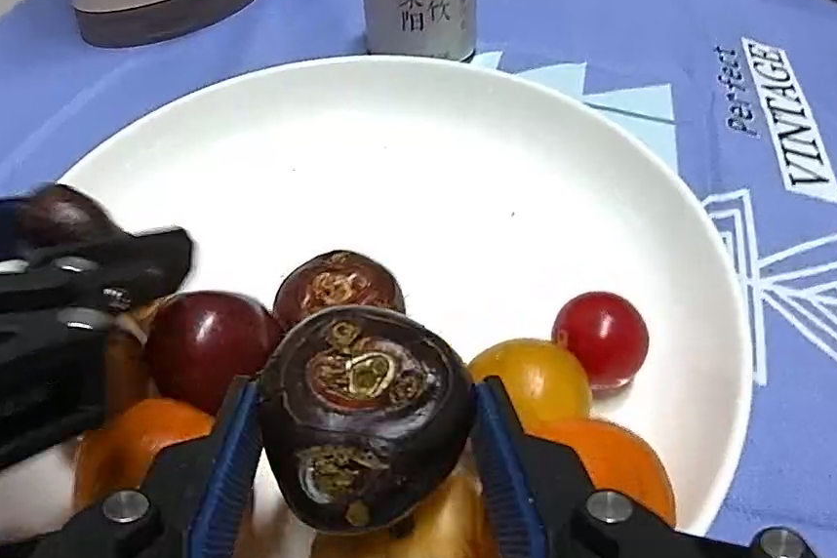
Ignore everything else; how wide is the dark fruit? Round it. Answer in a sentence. The width across the dark fruit works out to 4 cm.
